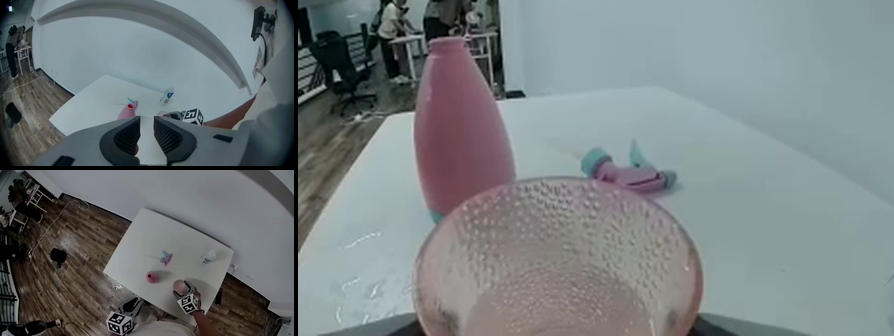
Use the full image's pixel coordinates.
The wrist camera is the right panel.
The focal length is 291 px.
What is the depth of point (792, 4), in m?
0.34
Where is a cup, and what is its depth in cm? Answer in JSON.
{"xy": [557, 300], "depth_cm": 10.3}
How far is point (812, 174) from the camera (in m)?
0.30
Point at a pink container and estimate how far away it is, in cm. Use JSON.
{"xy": [460, 138], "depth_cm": 20.8}
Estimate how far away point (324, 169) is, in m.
2.02
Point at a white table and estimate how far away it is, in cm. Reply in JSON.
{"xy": [754, 207], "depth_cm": 25.4}
